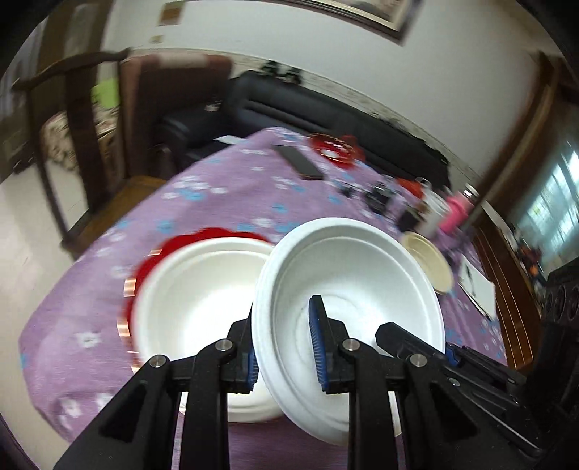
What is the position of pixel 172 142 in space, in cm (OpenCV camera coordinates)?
(-68.3, -59.1, 108.0)

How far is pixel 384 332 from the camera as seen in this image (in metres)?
0.125

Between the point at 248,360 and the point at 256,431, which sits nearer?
the point at 248,360

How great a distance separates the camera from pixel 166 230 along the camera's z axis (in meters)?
0.267

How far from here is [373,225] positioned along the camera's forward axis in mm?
475

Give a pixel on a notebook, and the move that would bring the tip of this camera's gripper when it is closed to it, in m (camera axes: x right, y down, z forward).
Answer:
(478,286), offset (0.561, 0.092, 0.342)

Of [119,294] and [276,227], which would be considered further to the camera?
[276,227]

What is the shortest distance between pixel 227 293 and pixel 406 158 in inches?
64.60

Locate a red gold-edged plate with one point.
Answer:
[152, 264]

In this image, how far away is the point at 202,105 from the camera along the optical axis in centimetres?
127.7

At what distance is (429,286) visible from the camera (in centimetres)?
13.8

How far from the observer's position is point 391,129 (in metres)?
1.353

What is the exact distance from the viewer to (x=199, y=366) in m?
0.067

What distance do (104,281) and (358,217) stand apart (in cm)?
47.4

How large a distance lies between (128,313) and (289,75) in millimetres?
1724

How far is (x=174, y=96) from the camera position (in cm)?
102.1

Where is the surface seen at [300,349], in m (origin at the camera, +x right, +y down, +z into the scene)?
(0.007, 0.064, 0.124)

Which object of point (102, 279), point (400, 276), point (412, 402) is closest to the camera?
point (412, 402)

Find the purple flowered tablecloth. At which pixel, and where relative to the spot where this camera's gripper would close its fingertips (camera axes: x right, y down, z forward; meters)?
[203,203], offset (-0.133, -0.098, 0.193)

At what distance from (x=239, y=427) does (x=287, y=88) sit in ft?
5.617
